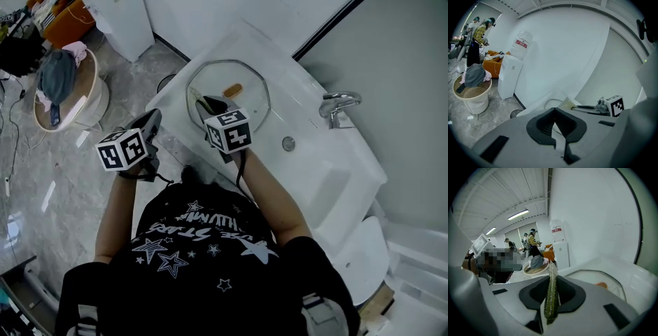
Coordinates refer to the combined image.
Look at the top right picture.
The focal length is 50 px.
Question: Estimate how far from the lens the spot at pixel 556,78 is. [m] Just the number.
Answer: 0.623

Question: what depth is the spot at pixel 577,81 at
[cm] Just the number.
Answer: 53.7

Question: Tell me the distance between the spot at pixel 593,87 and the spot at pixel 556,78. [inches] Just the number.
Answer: 21.8

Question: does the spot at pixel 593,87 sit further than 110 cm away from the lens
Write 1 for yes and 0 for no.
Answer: 0

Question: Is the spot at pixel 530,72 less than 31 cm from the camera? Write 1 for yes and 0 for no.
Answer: 0

